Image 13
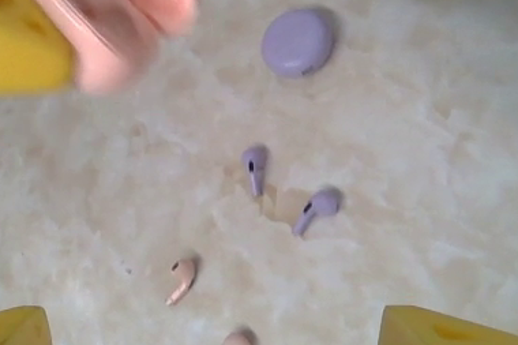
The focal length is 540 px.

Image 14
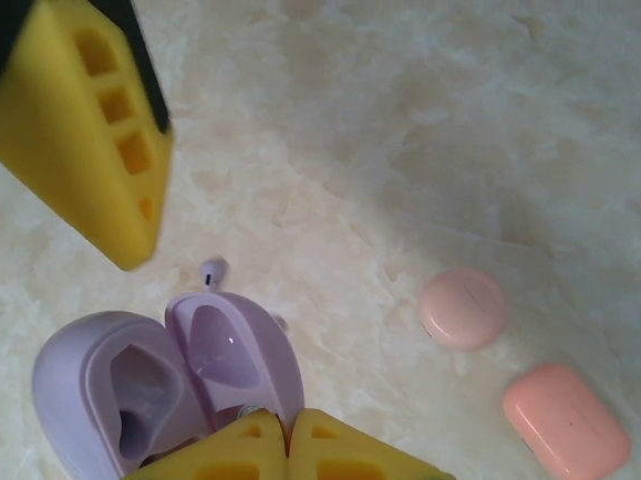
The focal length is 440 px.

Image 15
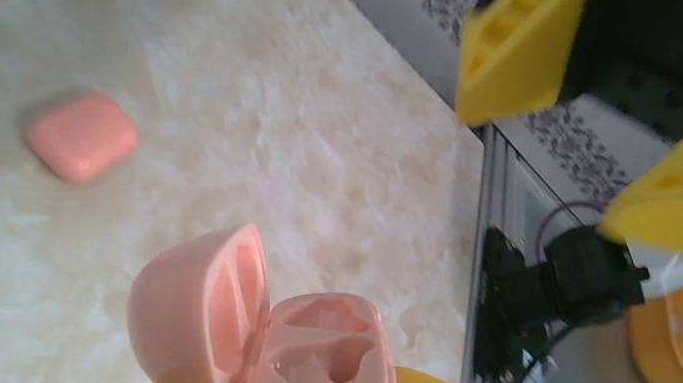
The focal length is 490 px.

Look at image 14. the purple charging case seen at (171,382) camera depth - 10 centimeters
